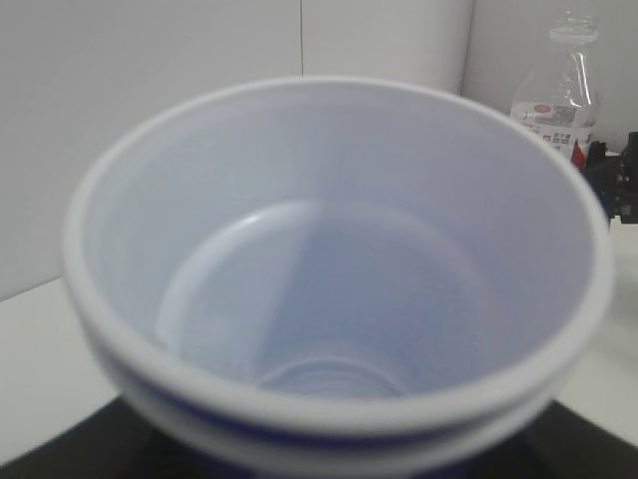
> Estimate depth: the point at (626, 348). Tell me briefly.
Depth: 35.1 cm.
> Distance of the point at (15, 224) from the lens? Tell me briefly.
37.3 cm or so.
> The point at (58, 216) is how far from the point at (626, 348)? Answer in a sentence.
They're about 43.8 cm apart.
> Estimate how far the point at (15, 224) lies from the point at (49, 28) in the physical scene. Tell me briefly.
~14.5 cm
